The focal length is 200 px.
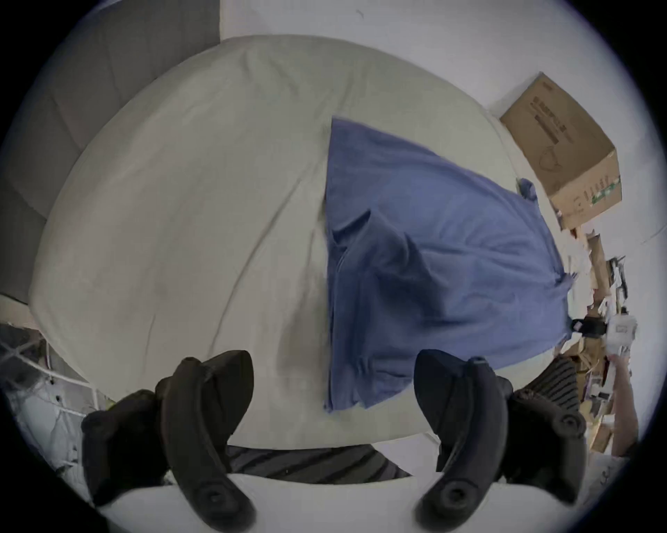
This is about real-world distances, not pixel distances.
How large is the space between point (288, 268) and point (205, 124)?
0.765 feet

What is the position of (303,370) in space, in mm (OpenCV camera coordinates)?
(-24, 80, 140)

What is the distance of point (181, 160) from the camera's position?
0.158 m

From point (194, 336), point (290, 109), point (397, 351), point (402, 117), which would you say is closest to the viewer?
point (194, 336)

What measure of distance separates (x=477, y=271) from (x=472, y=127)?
48.7cm

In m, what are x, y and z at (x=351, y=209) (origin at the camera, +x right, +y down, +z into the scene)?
(0.016, -0.055, 0.181)

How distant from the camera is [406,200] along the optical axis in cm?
20.2

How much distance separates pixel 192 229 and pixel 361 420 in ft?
0.740

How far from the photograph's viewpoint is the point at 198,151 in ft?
0.545

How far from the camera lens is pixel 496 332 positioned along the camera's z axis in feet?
0.622

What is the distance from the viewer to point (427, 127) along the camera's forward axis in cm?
27.6

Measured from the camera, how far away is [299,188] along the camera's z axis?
177mm

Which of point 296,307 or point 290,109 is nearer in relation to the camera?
point 296,307

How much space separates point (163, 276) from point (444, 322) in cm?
26.7

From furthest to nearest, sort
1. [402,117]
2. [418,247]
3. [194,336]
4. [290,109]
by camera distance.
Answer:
[402,117], [290,109], [418,247], [194,336]

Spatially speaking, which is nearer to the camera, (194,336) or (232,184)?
(194,336)

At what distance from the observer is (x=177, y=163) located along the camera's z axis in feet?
0.515

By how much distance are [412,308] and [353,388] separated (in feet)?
0.290

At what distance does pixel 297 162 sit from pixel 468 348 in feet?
0.908

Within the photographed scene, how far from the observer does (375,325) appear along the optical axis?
0.158 metres

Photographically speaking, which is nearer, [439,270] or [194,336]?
[194,336]

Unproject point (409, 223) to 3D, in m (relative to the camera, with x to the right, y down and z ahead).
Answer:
(0.078, -0.045, 0.193)

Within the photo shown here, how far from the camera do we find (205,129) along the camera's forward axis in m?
0.177
